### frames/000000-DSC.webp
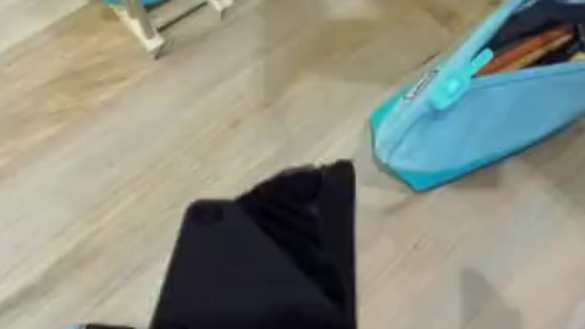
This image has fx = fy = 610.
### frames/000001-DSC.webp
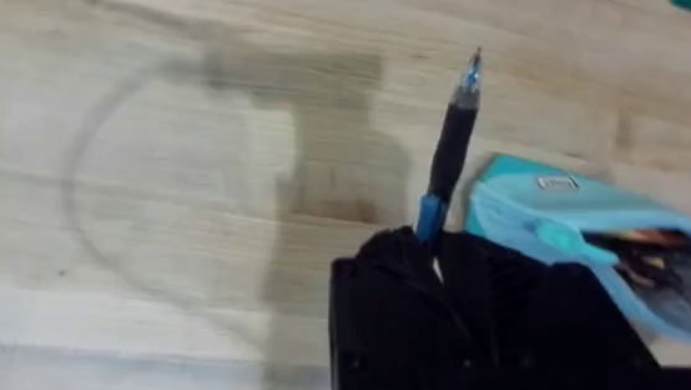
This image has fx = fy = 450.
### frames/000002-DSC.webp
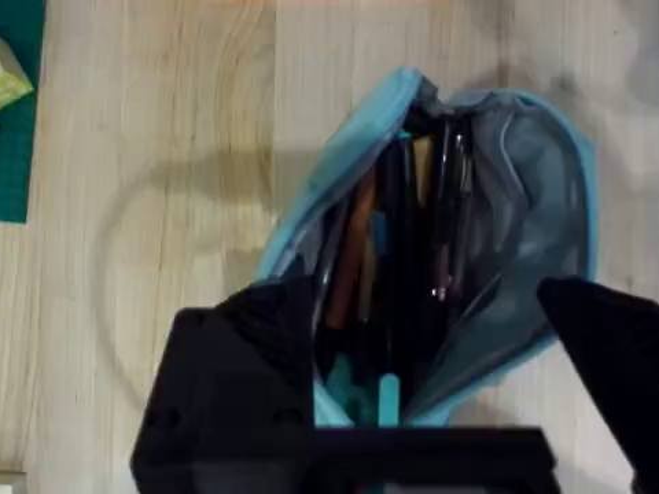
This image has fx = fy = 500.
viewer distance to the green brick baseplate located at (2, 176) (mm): 290
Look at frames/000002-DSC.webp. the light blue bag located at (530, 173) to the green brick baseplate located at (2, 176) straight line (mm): 291
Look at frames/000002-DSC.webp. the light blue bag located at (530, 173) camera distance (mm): 230
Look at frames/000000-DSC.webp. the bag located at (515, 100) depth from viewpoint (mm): 427
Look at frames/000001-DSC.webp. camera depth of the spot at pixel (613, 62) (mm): 418
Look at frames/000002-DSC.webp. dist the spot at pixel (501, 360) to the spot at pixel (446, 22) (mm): 201
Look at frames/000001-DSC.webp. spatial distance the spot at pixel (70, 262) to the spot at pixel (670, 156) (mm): 543
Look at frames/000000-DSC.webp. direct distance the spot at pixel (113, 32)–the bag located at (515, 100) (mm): 339
